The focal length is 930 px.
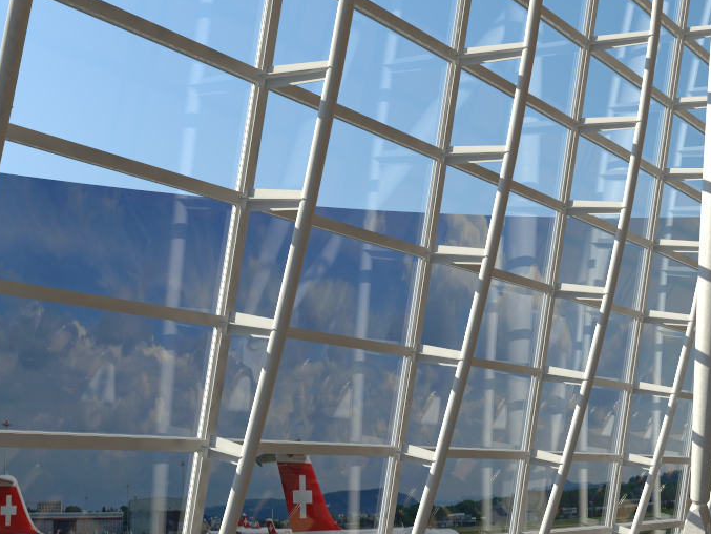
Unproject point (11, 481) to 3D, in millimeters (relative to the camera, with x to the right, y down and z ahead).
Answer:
(-2602, 1625, 6968)

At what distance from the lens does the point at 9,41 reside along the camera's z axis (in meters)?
5.87

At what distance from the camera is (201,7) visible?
807cm

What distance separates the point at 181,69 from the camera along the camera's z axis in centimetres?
794

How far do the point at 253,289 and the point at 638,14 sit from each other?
8.16m

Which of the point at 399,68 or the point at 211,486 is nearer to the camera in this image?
the point at 211,486

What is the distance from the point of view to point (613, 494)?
14039 mm

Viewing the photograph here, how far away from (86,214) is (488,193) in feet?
17.7

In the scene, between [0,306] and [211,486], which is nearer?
[0,306]

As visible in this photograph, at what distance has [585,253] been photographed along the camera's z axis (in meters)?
13.0

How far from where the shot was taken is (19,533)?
7030mm

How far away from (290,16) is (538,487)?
717 centimetres

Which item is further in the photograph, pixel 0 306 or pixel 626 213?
pixel 626 213

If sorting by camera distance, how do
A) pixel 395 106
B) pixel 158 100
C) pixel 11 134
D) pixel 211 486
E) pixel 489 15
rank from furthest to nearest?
pixel 489 15, pixel 395 106, pixel 211 486, pixel 158 100, pixel 11 134

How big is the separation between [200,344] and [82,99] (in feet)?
7.50

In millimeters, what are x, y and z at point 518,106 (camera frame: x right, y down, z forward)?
(1713, -1675, 9829)

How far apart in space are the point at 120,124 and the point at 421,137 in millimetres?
3780

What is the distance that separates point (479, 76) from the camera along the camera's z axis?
1095 cm

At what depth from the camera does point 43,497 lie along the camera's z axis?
7.17 metres

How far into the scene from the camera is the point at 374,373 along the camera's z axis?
989cm

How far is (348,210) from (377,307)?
1.12 metres

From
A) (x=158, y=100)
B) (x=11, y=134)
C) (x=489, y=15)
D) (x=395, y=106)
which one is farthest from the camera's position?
(x=489, y=15)

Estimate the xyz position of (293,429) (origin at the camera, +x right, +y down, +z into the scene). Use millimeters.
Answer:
(-611, 1603, 9066)
